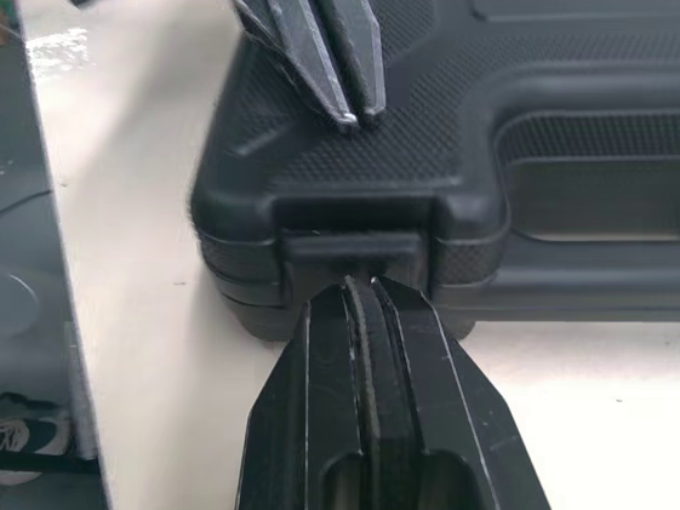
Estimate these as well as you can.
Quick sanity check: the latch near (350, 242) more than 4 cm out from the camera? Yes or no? Yes.
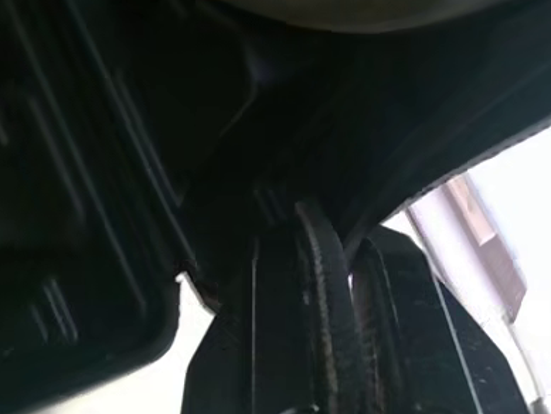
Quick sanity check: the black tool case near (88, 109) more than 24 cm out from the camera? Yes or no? No.
